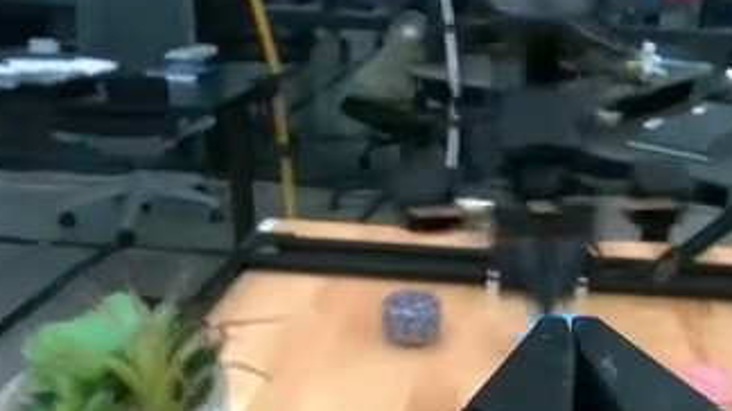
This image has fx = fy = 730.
camera range gap pixel 242,82 over pixel 294,312 = 63.8 in
camera depth of pixel 102,328 = 19.0 in
dist pixel 608,369 to pixel 184,342 = 16.5 in
pixel 294,41 camera distance = 145.6 in
greater camera distance (pixel 184,342, pixel 608,369) = pixel 184,342
